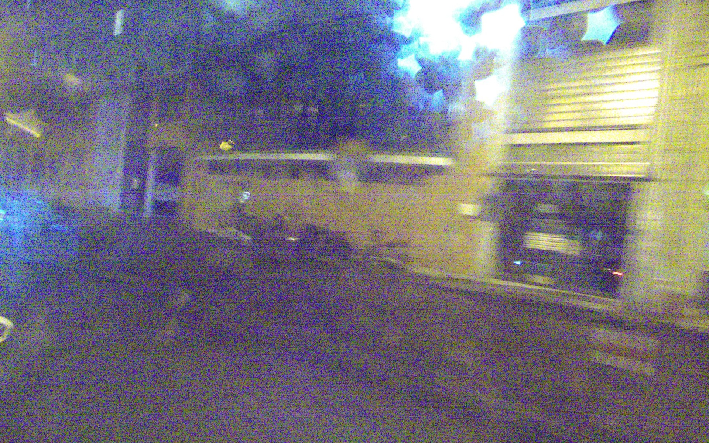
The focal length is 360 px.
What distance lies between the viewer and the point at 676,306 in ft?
25.5

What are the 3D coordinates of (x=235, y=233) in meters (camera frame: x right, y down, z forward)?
(-4.69, 0.07, 14.14)

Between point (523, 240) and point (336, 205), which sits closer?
point (523, 240)

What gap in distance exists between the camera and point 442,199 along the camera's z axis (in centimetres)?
1071

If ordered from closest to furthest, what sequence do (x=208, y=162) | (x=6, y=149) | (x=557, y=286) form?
(x=557, y=286), (x=208, y=162), (x=6, y=149)

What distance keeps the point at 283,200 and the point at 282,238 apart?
170 centimetres

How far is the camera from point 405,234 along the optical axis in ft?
36.9

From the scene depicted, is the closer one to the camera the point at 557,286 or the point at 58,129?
the point at 557,286

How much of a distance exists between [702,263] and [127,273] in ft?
38.3

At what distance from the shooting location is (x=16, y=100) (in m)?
20.7

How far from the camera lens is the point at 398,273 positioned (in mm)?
10486

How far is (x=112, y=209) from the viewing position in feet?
81.7

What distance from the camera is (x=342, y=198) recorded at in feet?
41.4

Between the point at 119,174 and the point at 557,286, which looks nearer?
the point at 557,286

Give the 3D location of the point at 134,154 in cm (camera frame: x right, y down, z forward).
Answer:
(-1321, -441, 2176)

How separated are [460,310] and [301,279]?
3.45 m

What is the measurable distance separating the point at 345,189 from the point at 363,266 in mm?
2923

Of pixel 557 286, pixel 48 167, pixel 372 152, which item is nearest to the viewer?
pixel 557 286

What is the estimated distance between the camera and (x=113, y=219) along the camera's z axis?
1816cm

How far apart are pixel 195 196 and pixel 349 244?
31.1ft

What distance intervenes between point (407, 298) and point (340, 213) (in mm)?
5815

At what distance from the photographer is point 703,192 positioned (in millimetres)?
7660

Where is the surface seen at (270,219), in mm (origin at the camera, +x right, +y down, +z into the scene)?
(-3369, -453, 14395)
